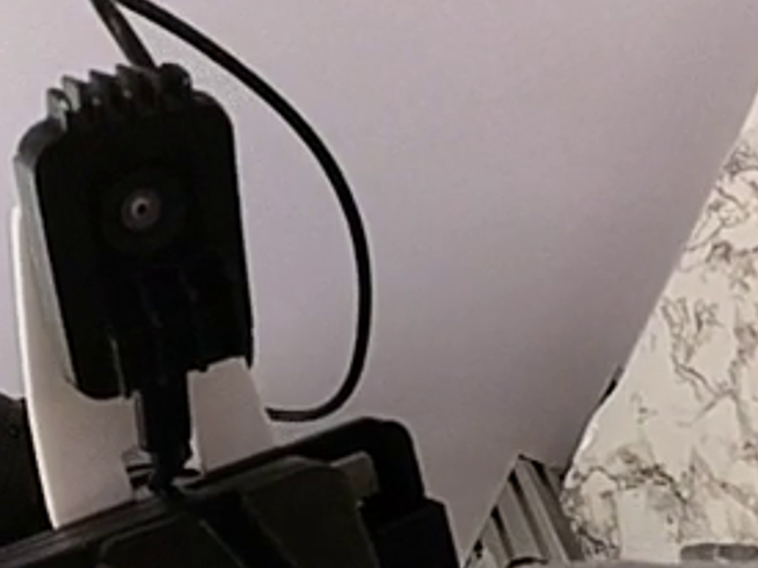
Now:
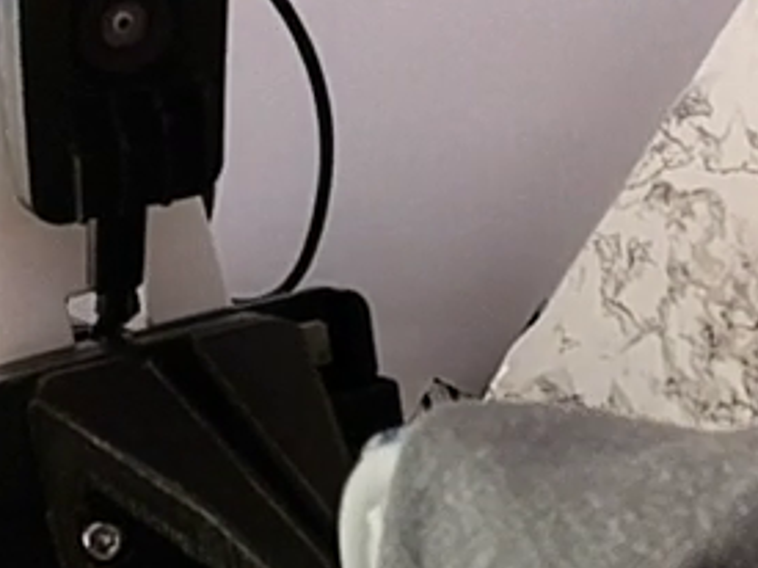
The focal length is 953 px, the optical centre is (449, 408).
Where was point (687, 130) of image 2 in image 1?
[741, 186]
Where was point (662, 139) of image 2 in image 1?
[717, 197]
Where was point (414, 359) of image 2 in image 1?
[497, 439]
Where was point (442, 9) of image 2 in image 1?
[485, 90]
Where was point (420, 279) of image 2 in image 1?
[494, 360]
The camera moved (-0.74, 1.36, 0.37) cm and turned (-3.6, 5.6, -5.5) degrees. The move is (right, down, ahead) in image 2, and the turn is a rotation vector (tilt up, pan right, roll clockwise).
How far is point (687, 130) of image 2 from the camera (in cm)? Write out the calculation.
Match in image 1: (741, 186)
Lens distortion: too large to triangulate
Estimated depth ≈ 48.8 cm
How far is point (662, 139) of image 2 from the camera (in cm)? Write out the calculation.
Match in image 1: (717, 197)
Lens distortion: too large to triangulate
Estimated depth ≈ 50.5 cm
